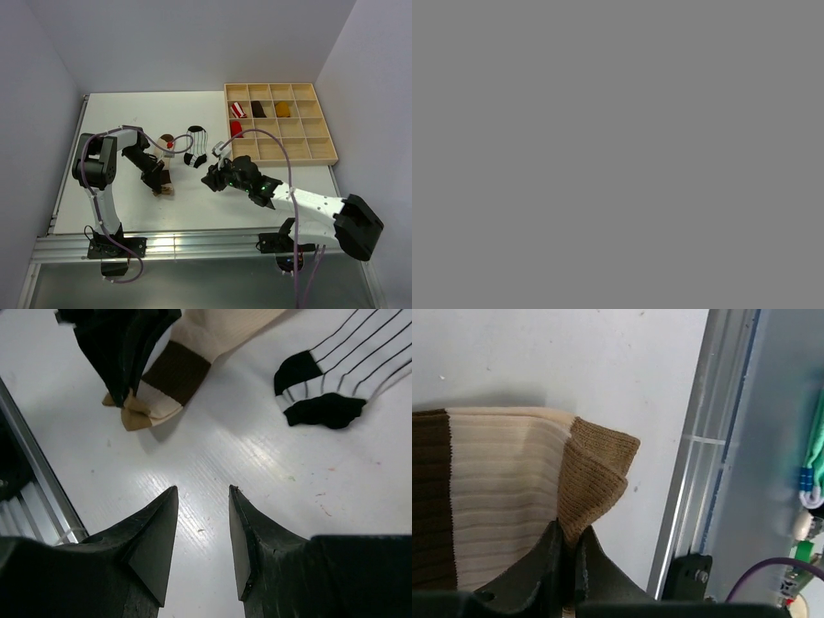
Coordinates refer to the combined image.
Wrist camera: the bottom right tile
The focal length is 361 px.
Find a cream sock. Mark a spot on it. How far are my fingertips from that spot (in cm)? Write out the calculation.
Where the fingertips would meet: pixel (573, 530), depth ≈ 14.9 cm
Cream sock: pixel (502, 496), depth ≈ 14.0 cm
Forward = object depth - fingertip depth = 14.0 - 14.9 = -0.9 cm
Right of the fingertips ≈ -2.7 cm
Down from the fingertips ≈ -1.4 cm
Distance = √(forward² + right² + down²) = √((-0.9)² + (-2.7)² + (-1.4)²) = 3.2 cm
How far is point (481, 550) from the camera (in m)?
0.14
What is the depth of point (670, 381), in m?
0.24
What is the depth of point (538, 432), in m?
0.14
